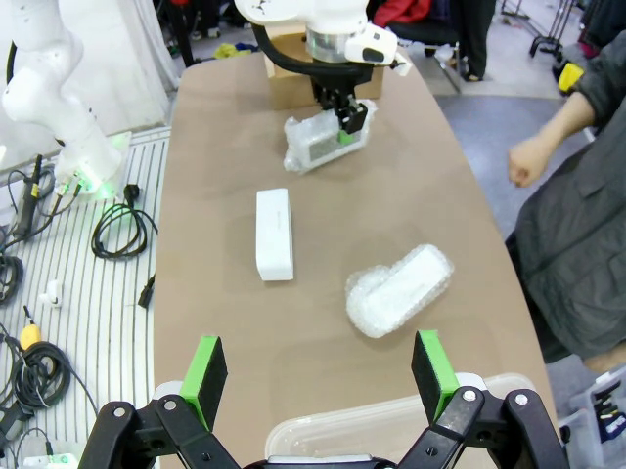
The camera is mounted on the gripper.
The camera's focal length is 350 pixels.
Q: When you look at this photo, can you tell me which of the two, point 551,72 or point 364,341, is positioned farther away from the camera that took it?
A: That would be point 551,72.
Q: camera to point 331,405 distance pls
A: It's roughly 45.4cm from the lens.
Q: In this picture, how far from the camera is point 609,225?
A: Maybe 43.4cm.
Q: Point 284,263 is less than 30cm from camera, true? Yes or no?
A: No
